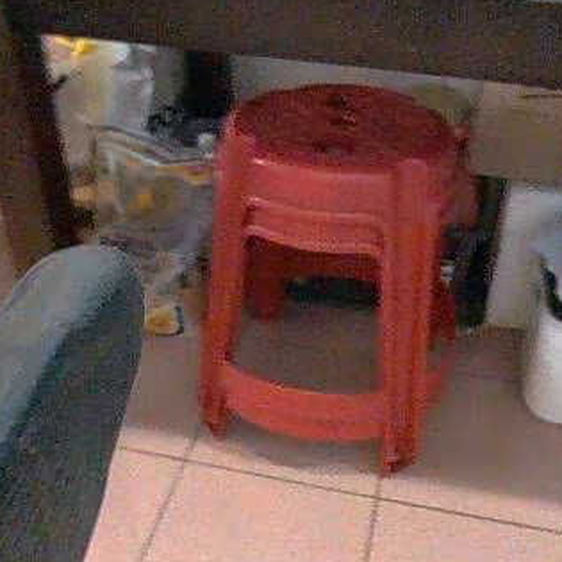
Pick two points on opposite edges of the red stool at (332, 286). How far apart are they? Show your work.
Actual span ≈ 49.8 cm
Edges: (320, 439), (348, 86)
Span in the image = sqrt((348 - 320)^2 + (439 - 86)^2) = 354 px
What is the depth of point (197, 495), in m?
1.032
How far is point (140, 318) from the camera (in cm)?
9.9
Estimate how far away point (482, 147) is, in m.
1.180
